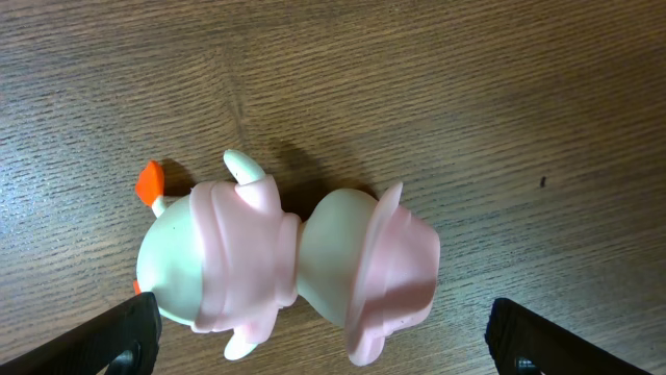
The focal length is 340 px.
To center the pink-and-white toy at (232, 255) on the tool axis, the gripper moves 0.031 metres to the left and 0.006 metres up.
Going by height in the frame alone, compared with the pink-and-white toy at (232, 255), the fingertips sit lower.
